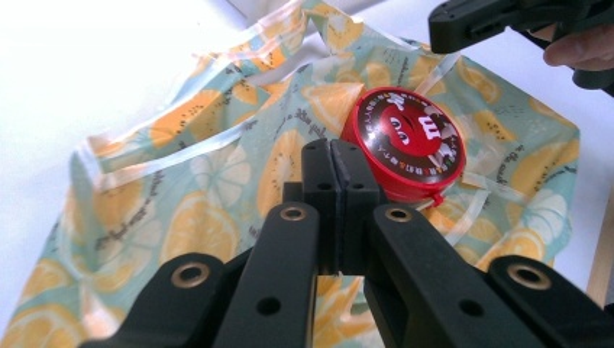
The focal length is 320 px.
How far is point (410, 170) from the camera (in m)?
0.149
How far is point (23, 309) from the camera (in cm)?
12.6
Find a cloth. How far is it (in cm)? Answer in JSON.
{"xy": [180, 218], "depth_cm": 13.9}
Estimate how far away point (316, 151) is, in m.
0.108
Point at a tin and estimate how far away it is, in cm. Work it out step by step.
Pixel: (410, 142)
Opposite edges: (367, 92), (443, 189)
Size in the image = sqrt((443 - 367)**2 + (189 - 92)**2) = 123 px
True size ~ 6.4 cm
Depth = focal length * true size / size in the image = 320 * 6.4 / 123 = 16.7 cm
